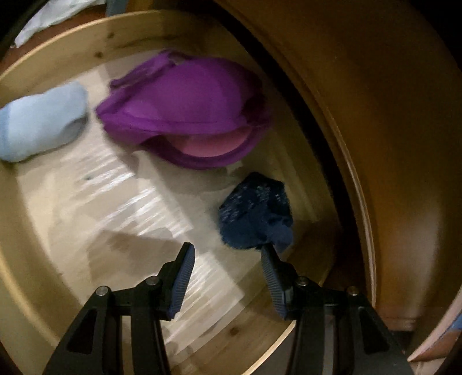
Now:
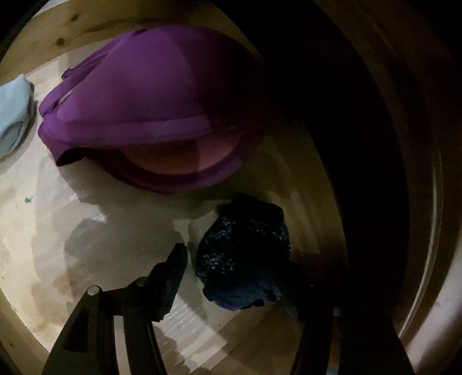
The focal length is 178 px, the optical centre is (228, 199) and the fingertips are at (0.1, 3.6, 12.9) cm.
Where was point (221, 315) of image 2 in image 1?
[240, 267]
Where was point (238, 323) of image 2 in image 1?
[252, 278]
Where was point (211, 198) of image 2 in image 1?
[231, 174]
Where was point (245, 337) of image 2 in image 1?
[259, 293]
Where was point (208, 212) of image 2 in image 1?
[229, 185]
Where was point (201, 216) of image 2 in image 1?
[224, 188]
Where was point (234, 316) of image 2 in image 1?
[249, 270]
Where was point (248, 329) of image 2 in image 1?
[260, 287]
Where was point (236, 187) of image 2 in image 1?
[249, 165]
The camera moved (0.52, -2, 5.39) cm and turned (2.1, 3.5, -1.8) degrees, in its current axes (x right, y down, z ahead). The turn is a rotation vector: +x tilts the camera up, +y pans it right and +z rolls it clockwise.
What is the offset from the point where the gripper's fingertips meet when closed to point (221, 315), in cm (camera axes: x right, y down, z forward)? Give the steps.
Match in image 1: (240, 267)
Lens distortion: too large to triangulate
Estimated depth: about 14.1 cm
Right of the camera: about -0.6 cm
Down from the camera: about 10.9 cm
From the fingertips = (right, down, depth) - fingertips = (-0.6, 10.9, 14.1) - (0.1, 3.6, 12.9) = (-0.7, 7.3, 1.2) cm
Between the fingers? no
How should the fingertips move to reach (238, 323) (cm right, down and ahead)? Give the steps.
Match in image 1: (252, 278)
Lens distortion: too large to triangulate
Estimated depth: about 14.9 cm
Right of the camera: about 1.1 cm
Down from the camera: about 12.6 cm
From the fingertips = (right, down, depth) - fingertips = (1.1, 12.6, 14.9) - (0.1, 3.6, 12.9) = (1.0, 9.0, 2.0) cm
Between the fingers? no
